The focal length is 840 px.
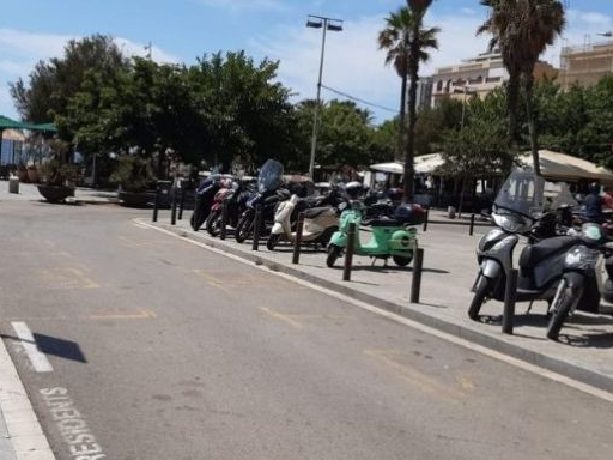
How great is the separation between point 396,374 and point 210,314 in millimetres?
2858

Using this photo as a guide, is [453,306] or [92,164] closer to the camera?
[453,306]

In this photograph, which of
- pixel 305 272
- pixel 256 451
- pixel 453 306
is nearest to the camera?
pixel 256 451

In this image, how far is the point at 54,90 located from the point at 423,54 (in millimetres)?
23764

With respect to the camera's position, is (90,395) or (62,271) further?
(62,271)

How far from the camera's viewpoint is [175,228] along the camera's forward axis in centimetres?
2046

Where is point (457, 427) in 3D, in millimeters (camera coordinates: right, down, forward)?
(1023, 1334, 5767)

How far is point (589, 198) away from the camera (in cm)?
1597

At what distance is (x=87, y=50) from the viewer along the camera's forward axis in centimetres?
5205

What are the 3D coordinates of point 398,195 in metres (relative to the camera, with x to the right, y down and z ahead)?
(2.37, -0.89, 22.02)

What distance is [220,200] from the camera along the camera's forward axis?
18571 mm

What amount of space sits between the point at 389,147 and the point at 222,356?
6491 cm

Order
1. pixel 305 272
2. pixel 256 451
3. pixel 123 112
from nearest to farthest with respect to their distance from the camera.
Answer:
pixel 256 451 → pixel 305 272 → pixel 123 112

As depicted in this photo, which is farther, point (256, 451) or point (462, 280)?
point (462, 280)

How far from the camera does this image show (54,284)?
35.4 feet

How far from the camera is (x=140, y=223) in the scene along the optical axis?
2223cm

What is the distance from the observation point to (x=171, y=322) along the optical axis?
28.6ft

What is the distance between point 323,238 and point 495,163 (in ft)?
79.4

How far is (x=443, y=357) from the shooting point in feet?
26.1

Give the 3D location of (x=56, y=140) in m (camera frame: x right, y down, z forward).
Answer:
(-11.52, -4.12, 38.14)

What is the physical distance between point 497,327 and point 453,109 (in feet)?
175

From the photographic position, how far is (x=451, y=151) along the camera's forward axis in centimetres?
3883

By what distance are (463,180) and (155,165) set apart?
1499 centimetres
